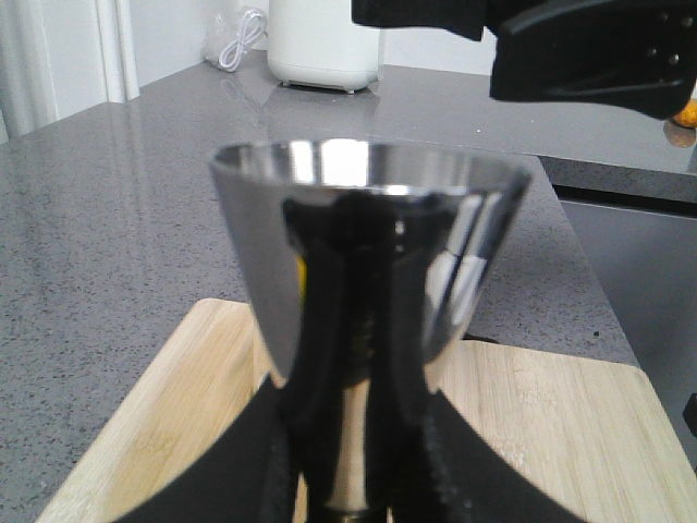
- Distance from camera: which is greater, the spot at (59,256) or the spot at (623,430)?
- The spot at (59,256)
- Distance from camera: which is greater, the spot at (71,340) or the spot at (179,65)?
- The spot at (179,65)
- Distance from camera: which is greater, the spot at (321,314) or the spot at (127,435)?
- The spot at (127,435)
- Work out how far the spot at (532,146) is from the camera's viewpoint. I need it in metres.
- 0.791 m
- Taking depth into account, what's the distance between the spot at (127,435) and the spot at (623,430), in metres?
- 0.243 m
